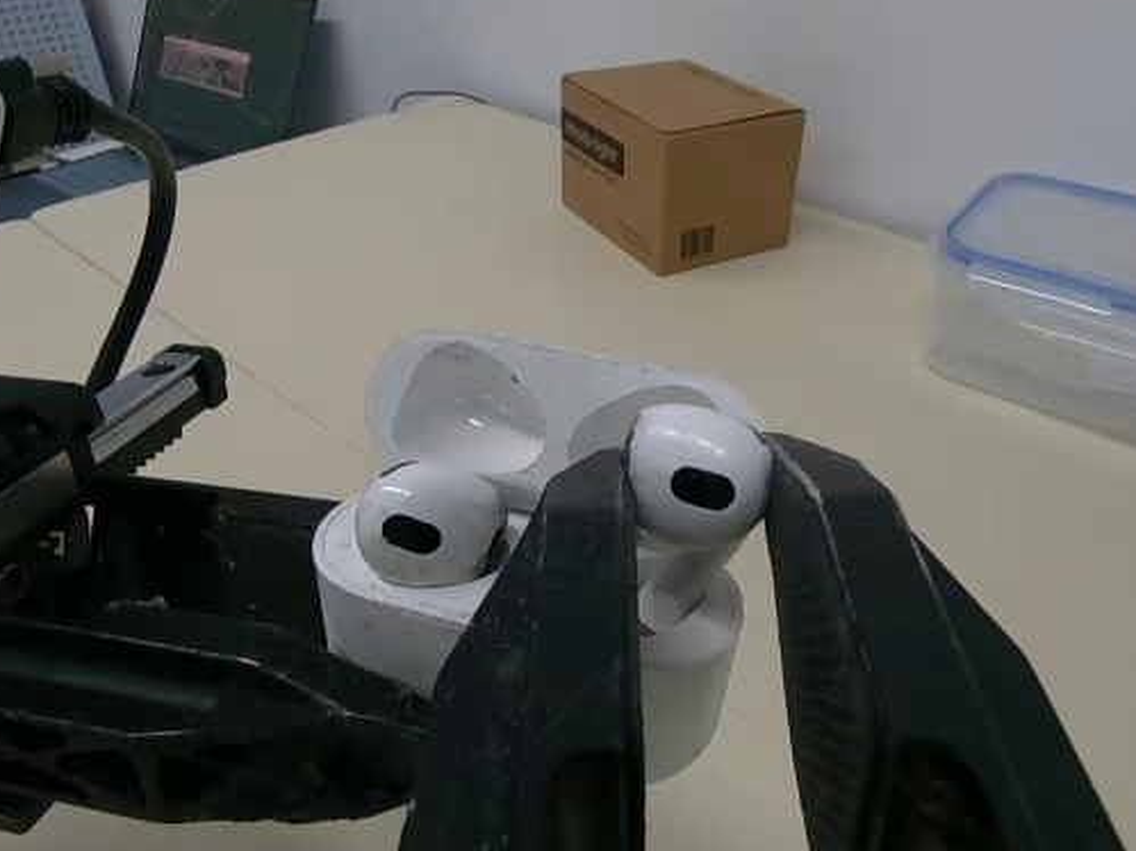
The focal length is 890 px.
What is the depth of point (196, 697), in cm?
9.7
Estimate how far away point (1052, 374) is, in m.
0.42
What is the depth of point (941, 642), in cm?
6.5
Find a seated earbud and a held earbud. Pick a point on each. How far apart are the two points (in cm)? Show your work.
Seated earbud: at (431, 515), depth ≈ 9.8 cm
Held earbud: at (700, 472), depth ≈ 9.2 cm
Difference in the image plane ≈ 3.0 cm
Depth difference = 9.8 − 9.2 = 0.6 cm
Straight-line distance = √(difference in the image plane² + depth difference²) = √(3.0² + 0.6²) = 3.1 cm
